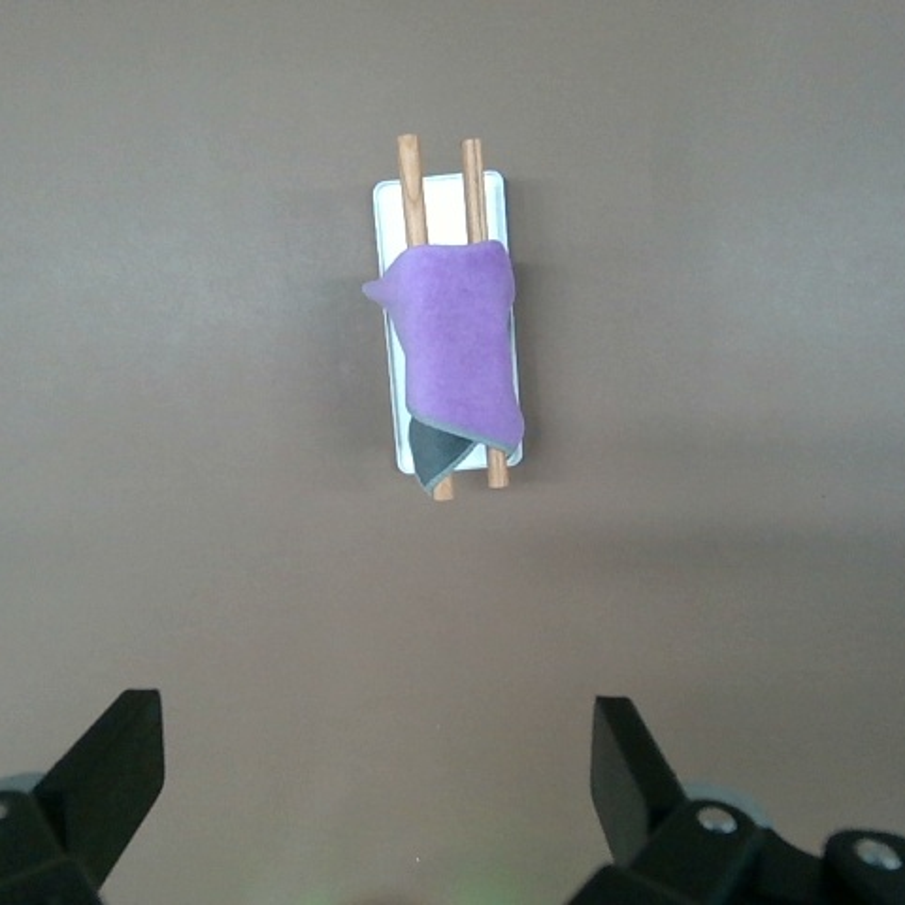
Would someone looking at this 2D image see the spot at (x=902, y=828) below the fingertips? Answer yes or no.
Yes

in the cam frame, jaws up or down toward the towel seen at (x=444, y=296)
Up

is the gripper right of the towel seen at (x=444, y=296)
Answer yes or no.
No

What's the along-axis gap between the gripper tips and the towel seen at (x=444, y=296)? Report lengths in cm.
About 33.1 cm

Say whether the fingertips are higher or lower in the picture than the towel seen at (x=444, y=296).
Lower

